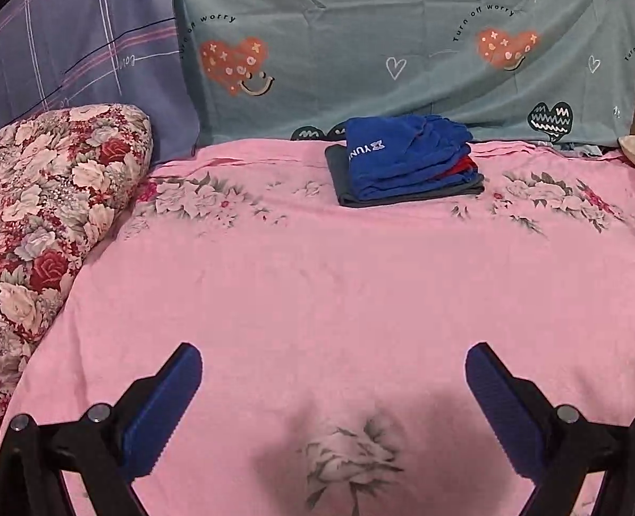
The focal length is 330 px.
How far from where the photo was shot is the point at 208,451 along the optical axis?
21.5 centimetres

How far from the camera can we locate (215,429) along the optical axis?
0.763 feet

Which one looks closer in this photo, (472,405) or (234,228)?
(472,405)

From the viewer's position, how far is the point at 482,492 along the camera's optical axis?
0.542 feet

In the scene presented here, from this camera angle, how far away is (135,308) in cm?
35.3

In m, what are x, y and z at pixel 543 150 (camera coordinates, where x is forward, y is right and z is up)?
(0.584, 0.513, 0.244)

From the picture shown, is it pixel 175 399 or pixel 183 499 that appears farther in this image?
pixel 183 499

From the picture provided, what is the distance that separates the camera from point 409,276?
35.8 cm

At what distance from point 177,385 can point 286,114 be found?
2.200ft

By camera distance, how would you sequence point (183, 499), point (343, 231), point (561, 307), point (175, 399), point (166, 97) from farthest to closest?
point (166, 97) > point (343, 231) > point (561, 307) > point (183, 499) > point (175, 399)

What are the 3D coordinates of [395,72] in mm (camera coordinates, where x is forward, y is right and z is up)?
(582, 156, 381)

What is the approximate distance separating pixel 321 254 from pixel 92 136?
0.49m

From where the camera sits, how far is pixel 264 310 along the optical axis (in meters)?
0.34

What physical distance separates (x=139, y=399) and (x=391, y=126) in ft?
1.73

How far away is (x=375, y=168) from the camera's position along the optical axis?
464 millimetres

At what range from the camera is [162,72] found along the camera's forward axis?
0.55 metres
